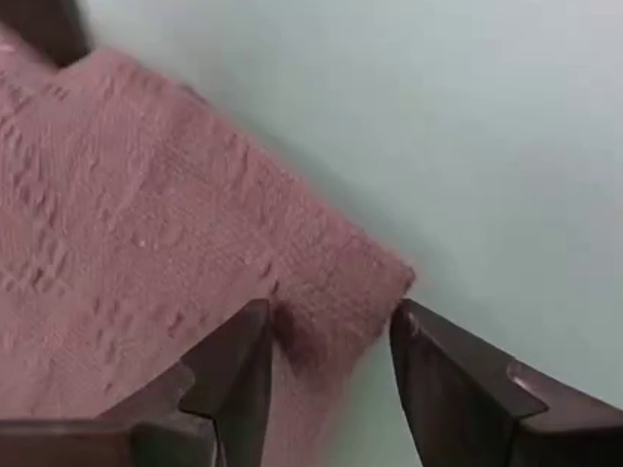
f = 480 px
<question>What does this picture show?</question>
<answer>A dusty-pink piece of fabric lies on a pale greenish surface, with one corner between the dark fingers of a gripper.</answer>
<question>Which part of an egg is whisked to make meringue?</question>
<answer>The egg white</answer>
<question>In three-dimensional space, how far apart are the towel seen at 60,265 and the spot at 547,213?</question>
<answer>13.2 cm.</answer>
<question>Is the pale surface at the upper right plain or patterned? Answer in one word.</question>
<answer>Plain</answer>
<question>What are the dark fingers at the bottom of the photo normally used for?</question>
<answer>Gripping and picking up objects</answer>
